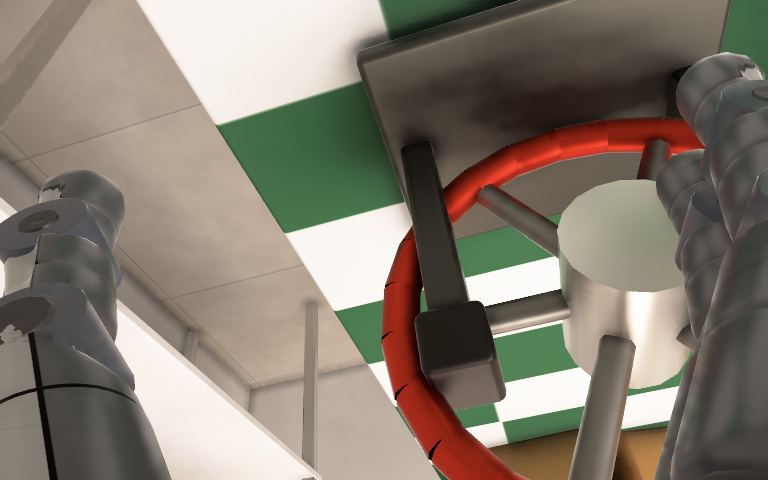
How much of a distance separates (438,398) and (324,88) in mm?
211

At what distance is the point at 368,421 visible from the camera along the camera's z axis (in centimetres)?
192.1

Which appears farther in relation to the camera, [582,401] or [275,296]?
[275,296]

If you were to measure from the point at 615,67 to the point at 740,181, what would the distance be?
28.1 centimetres

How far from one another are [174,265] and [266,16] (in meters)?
1.393

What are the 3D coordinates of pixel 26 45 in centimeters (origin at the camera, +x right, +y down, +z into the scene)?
(-51.6, -28.1, 75.6)

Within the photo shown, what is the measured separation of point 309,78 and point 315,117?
3.0cm

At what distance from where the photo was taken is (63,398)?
0.067 metres

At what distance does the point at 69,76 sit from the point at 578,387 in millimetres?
1149

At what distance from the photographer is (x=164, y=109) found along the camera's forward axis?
1185mm

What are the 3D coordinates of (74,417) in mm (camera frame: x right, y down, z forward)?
(-38, 22, 64)

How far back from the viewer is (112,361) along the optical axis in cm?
8.7

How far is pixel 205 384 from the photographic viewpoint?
97.4cm

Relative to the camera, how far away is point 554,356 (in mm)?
637

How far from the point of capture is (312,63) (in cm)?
33.3

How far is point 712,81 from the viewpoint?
0.346 ft

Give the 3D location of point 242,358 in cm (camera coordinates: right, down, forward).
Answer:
(-53.4, 44.7, 197.9)

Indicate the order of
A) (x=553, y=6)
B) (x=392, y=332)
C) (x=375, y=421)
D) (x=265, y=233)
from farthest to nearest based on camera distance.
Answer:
1. (x=375, y=421)
2. (x=265, y=233)
3. (x=553, y=6)
4. (x=392, y=332)

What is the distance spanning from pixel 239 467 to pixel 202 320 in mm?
636

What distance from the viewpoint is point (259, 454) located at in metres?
1.229

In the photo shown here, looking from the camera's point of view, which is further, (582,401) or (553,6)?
(582,401)

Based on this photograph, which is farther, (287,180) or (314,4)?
(287,180)

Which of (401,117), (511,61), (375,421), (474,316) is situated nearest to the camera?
(474,316)
